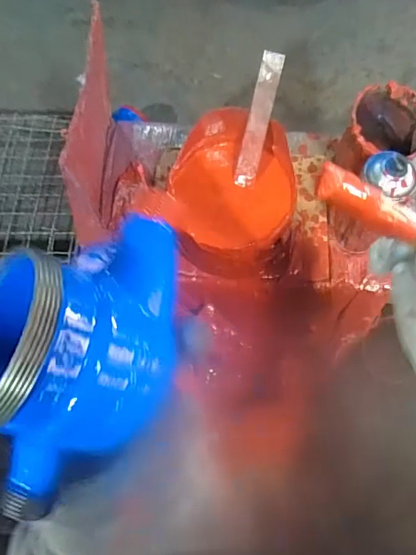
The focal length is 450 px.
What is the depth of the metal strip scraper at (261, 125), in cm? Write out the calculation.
Edges: (275, 52), (241, 186)
Actual size ≈ 16.6 cm
Apparent size = √((275 − 241)² + (186 − 52)²) = 138 px
Depth = focal length × actual size ÷ apparent size = 450 × 16.6 ÷ 138 = 54.1 cm
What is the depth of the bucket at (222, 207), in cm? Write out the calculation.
Edges: (231, 106), (231, 276)
Actual size ≈ 21.9 cm
Apparent size = 276 − 106 = 170 px
Depth = focal length × actual size ÷ apparent size = 450 × 21.9 ÷ 170 = 58.0 cm
